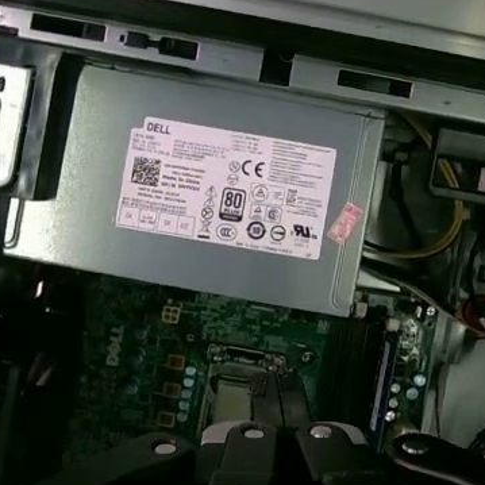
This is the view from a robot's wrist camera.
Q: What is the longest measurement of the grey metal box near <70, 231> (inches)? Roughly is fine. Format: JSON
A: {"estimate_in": 4}
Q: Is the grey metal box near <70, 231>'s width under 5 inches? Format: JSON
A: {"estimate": true}
